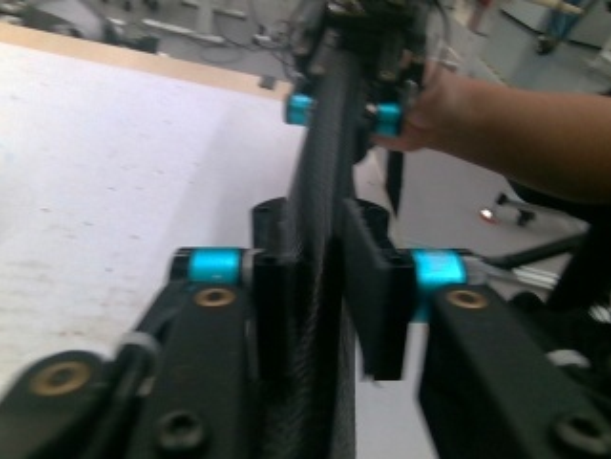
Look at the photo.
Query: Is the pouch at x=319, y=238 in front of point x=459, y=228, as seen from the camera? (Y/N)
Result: Y
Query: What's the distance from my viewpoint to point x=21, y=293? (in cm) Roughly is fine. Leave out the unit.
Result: 21
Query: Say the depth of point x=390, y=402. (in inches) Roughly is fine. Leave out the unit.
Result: 9
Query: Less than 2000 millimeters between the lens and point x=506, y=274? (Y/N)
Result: Y
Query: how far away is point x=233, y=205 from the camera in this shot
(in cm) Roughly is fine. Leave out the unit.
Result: 32
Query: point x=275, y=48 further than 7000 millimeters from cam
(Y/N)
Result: N
